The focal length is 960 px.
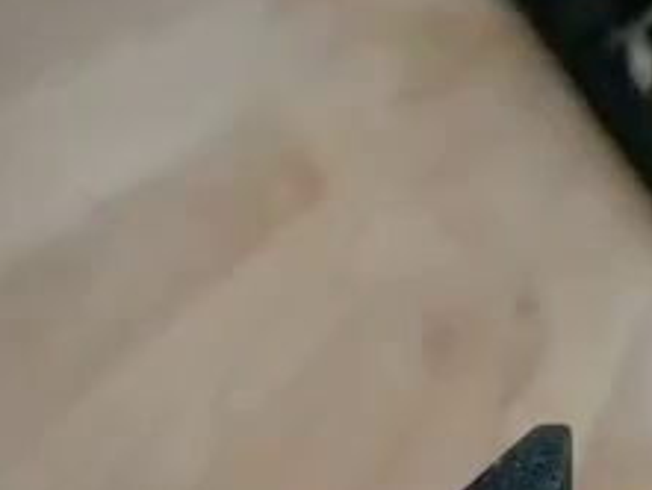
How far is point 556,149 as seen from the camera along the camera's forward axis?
1.996ft

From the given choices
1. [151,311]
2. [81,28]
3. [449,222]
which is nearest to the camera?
[151,311]

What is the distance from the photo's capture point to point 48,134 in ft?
1.217

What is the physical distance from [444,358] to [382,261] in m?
0.053

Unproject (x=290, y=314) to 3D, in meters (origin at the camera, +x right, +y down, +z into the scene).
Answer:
(-0.012, 0.028, 0.399)

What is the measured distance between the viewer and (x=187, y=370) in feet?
1.167

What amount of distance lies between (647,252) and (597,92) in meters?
0.122

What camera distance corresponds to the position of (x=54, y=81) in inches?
15.18

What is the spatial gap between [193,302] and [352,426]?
79mm

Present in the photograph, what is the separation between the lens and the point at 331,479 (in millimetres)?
371

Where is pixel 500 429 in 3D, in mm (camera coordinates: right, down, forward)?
(82, 88, 446)

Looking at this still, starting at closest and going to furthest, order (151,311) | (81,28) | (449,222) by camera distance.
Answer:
(151,311) < (81,28) < (449,222)

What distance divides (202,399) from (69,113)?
0.376 ft

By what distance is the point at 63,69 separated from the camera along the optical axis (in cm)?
39.0

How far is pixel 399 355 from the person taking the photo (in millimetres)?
427

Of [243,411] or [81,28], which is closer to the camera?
[243,411]

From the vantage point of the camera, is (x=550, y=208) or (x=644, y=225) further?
(x=644, y=225)

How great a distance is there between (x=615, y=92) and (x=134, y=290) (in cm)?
42.4

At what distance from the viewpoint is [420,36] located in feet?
1.853

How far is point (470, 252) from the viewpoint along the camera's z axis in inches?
19.54

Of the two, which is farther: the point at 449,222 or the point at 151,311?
the point at 449,222

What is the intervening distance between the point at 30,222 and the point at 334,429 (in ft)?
0.428

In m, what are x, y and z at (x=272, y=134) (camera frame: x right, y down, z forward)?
(-0.020, -0.048, 0.444)
